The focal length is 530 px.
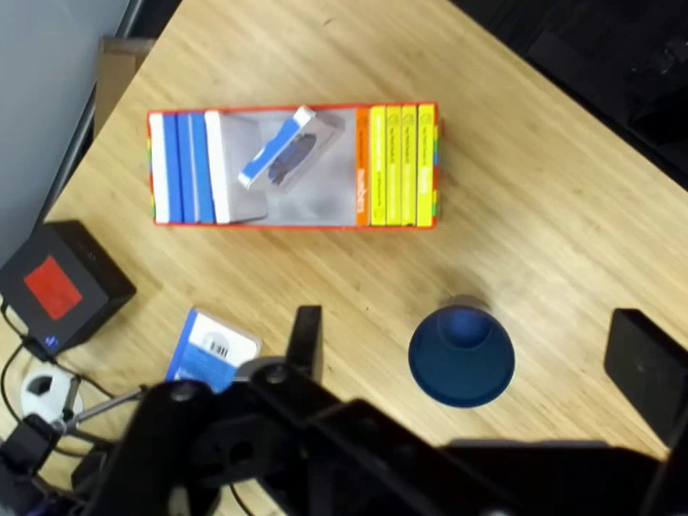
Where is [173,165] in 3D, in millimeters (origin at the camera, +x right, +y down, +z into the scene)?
(-159, -87, 504)

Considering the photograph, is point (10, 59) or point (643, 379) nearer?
point (643, 379)

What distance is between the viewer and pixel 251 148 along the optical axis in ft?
1.63

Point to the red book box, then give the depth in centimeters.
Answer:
(304,206), 51.4 centimeters

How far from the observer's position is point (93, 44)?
4.159 ft

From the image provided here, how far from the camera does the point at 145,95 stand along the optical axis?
0.60m

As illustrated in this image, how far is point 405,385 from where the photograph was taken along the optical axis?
566 mm

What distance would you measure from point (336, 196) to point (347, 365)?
194 mm

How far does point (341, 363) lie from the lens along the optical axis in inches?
22.90

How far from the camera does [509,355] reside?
429 millimetres

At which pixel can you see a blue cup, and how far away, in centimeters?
(461,365), 50.3 centimeters

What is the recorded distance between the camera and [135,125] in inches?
24.10

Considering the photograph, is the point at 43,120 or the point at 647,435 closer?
the point at 647,435

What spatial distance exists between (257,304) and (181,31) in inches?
12.15

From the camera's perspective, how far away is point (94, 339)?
0.67 meters

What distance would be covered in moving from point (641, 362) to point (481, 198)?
1.305 ft

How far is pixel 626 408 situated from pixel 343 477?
514 mm

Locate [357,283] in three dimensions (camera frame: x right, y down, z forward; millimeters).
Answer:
(15, 27, 565)
